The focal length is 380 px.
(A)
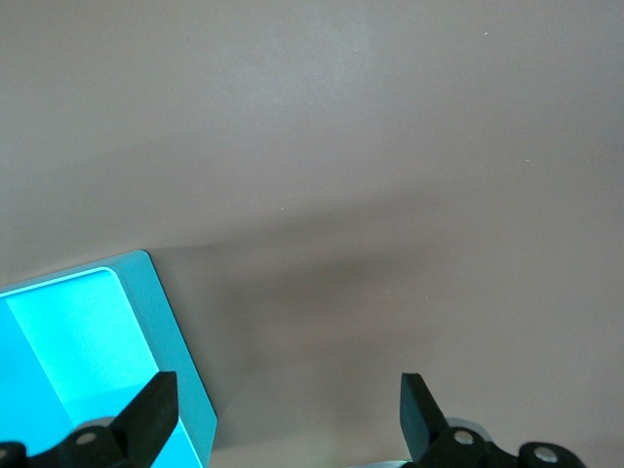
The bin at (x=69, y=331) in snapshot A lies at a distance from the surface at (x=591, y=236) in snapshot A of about 753mm.
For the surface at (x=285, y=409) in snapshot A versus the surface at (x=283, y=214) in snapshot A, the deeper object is the surface at (x=285, y=409) in snapshot A.
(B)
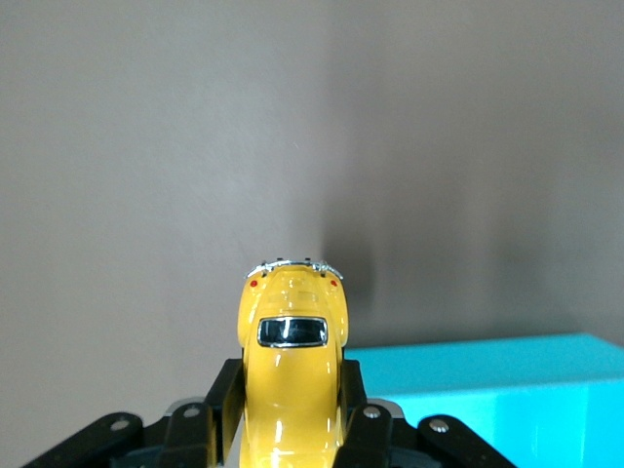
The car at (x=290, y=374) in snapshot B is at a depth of 142mm.
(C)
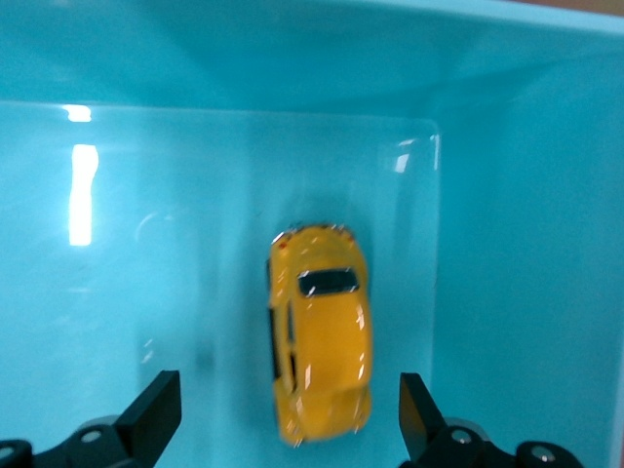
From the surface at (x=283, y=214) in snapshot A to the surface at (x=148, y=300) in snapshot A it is 209mm.
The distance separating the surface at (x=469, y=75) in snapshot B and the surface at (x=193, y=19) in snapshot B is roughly 247mm.
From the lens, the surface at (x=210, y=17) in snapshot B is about 321mm away.
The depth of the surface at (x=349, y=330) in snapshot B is 371mm.
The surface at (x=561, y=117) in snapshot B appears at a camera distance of 348mm.
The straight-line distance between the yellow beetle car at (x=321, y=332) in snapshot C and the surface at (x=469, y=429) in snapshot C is 62mm.
